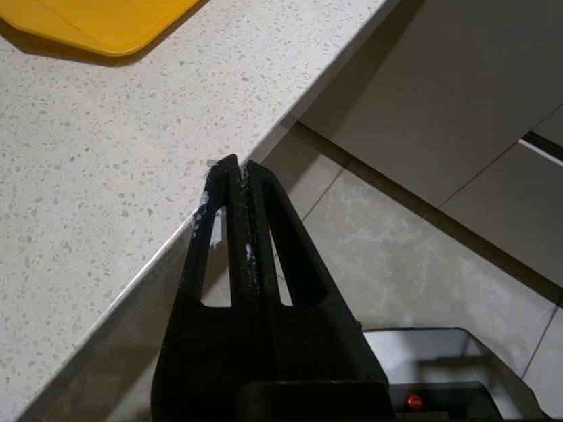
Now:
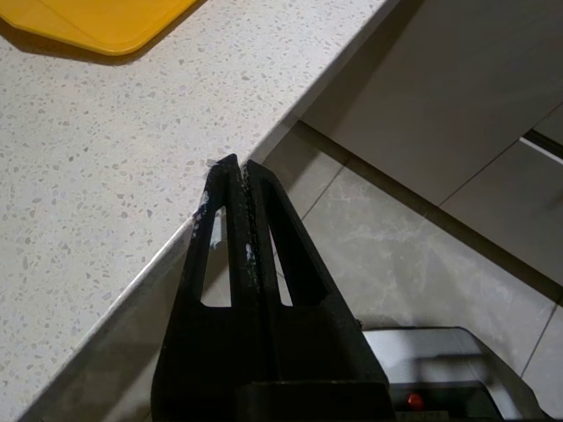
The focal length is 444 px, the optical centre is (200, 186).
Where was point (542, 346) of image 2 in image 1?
[542, 348]
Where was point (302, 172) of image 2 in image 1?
[302, 174]
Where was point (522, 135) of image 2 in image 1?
[521, 137]
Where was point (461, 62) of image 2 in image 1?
[460, 64]
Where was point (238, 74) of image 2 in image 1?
[238, 74]
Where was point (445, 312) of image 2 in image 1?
[445, 314]
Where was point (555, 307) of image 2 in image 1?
[555, 309]
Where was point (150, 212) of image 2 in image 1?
[151, 211]
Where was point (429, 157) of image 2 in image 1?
[429, 159]
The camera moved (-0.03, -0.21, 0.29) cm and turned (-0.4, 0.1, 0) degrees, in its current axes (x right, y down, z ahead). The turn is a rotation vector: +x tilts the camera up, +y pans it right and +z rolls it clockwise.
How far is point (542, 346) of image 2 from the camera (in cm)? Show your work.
Match in image 1: (542, 348)
Lens distortion: too large to triangulate
Depth by eye ≈ 100.6 cm
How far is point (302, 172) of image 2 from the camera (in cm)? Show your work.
Match in image 1: (302, 174)
Lens distortion: small
With the camera's turn undone = (302, 174) rotated by (0.4, -0.1, 0) degrees = (301, 171)
Disparity in x = 301 - 302 = -1 px, too small to triangulate
Depth by eye ≈ 121.2 cm
